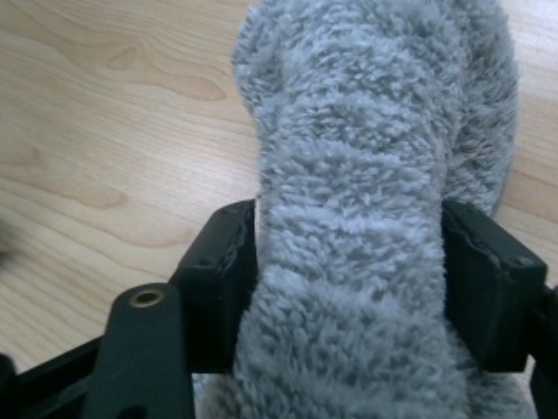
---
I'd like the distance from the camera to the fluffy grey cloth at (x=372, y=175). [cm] around 6.9 cm
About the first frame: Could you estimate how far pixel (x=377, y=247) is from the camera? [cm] around 6.8 cm
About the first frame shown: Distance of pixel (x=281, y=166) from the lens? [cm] around 7.6 cm
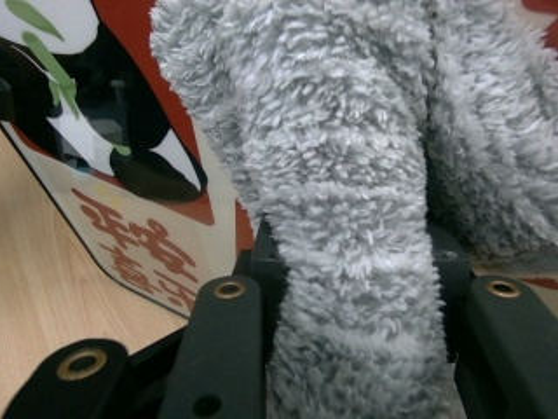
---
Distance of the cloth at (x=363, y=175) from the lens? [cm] around 6.9 cm
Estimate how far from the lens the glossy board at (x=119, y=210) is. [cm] around 24.0 cm
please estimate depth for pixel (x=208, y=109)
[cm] around 8.8 cm
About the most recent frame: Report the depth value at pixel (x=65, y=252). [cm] around 38.3 cm
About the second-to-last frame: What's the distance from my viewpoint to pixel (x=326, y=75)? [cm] around 7.1 cm
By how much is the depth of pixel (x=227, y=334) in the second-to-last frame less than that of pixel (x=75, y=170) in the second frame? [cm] 16.1 cm
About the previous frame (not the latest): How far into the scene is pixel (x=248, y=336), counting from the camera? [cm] around 6.8 cm
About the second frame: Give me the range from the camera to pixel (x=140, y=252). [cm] around 27.2 cm
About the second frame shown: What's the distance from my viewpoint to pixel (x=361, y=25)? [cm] around 6.7 cm
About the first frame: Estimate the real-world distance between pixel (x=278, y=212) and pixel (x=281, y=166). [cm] around 1.0 cm
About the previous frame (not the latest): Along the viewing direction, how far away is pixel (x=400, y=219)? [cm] around 6.9 cm
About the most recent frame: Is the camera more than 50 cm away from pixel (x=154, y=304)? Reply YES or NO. NO
